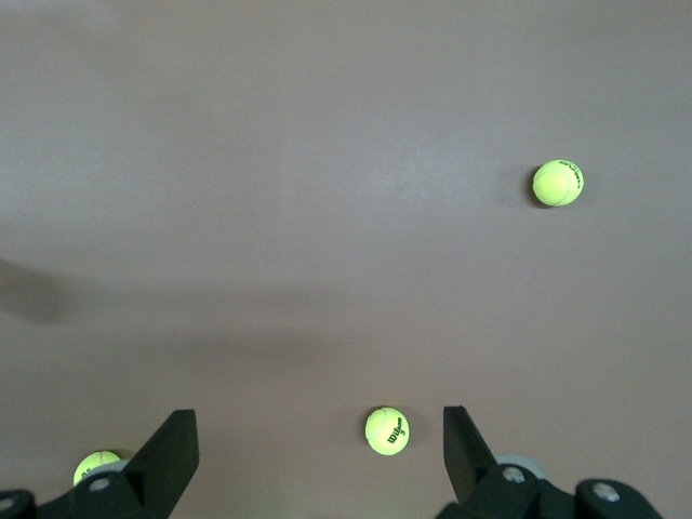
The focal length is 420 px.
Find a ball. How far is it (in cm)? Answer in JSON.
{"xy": [558, 178], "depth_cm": 58.7}
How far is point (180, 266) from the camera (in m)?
0.657
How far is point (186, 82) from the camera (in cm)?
62.8
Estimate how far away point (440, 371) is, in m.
0.669
